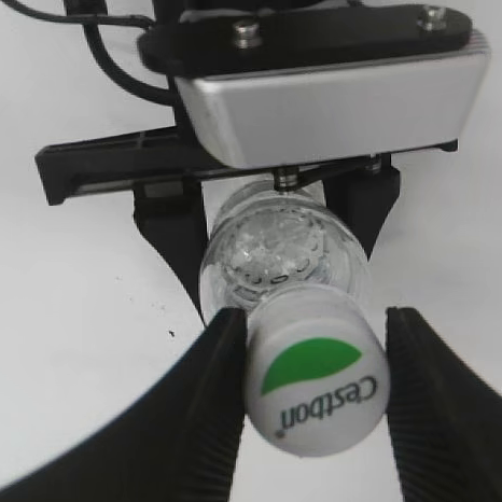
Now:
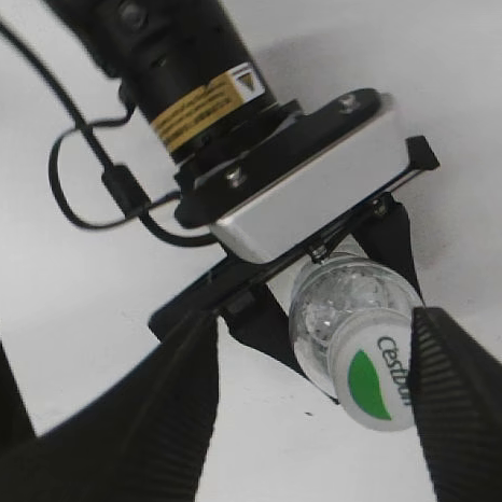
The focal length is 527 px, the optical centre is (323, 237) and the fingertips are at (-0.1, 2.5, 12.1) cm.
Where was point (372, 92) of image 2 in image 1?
[467, 19]
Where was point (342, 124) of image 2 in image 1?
[411, 40]
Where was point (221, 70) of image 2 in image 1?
out of view
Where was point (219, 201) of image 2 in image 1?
[208, 56]
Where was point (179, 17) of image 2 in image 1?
out of view
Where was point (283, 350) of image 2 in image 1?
[185, 263]
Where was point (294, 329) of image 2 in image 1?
[213, 251]
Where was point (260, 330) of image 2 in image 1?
[169, 230]
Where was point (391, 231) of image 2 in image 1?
[374, 195]
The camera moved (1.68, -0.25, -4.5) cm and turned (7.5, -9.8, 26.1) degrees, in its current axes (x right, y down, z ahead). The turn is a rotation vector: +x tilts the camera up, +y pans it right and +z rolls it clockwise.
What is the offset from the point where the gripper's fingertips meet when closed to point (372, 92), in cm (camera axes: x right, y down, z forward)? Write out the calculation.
In image 1: (467, 19)
Lens distortion: small
Corrected for the turn = (467, 19) rotated by (-7.5, 9.8, -26.1) degrees = (458, 26)
Disparity in x = 458 - 372 = 86 px
Pixels from centre = 458 - 323 = 135 px
Depth = (focal length · move right - pixels from centre · move ahead) / disparity = (527 · 1.68 - 135 · (-4.5)) / 86 = (885.36 - (-607.5)) / 86 = 1492.86 / 86 = 17.4 cm
Right of the camera = (x - centre x) · depth / focal length = (372 - 323) · 17.4 / 527 = 1.6 cm
Down from the camera = (y - centre y) · depth / focal length = (92 - 237) · 17.4 / 527 = -4.8 cm
Offset = (right, down, depth) - fingertips = (1.6, -4.8, 17.4) - (-0.1, 2.5, 12.1) = (1.7, -7.3, 5.3) cm
Between the fingers? no
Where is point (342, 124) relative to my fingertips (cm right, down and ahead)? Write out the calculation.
In image 1: (411, 40)
Lens distortion: small
Corrected for the turn = (411, 40) rotated by (-7.5, 9.8, -26.1) degrees = (417, 71)
Disparity in x = 417 - 342 = 75 px
Pixels from centre = 417 - 323 = 94 px
Depth = (focal length · move right - pixels from centre · move ahead) / disparity = (527 · 1.68 - 94 · (-4.5)) / 75 = (885.36 - (-423)) / 75 = 1308.36 / 75 = 17.4 cm
Right of the camera = (x - centre x) · depth / focal length = (342 - 323) · 17.4 / 527 = 0.6 cm
Down from the camera = (y - centre y) · depth / focal length = (124 - 237) · 17.4 / 527 = -3.7 cm
Offset = (right, down, depth) - fingertips = (0.6, -3.7, 17.4) - (-0.1, 2.5, 12.1) = (0.7, -6.2, 5.3) cm
Between the fingers? no
